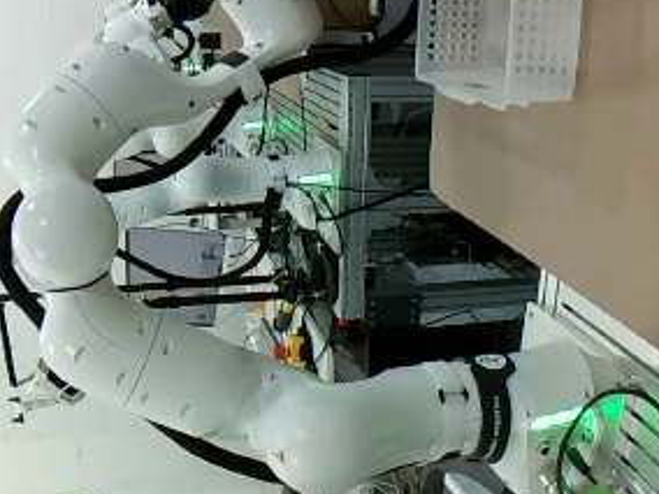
Question: How far apart are point 611,47 and point 121,432 in real space, point to point (cm)?
Answer: 413.1 centimetres

Question: How far apart are point 400,175 and point 571,156 in real space, point to point (cm)?
Answer: 147.1 centimetres

Question: How far apart are point 653,82 and point 474,212 in real space, point to point (cm)?
Answer: 35.0 centimetres

Question: Estimate the camera's range to point 571,156. (Unit: cm)
Answer: 73.8 centimetres

Question: Please tell me the depth of point 73,15 as seen from the camera. (Unit: cm)
Answer: 429.9 centimetres

Question: Of point 653,82 and point 474,212, which one is farther from the camera?
Answer: Point 474,212

Question: Who's closer to the camera, point 611,47 or point 121,432?
Answer: Point 611,47

Question: Estimate depth: point 400,175. (Unit: cm)
Answer: 220.5 centimetres

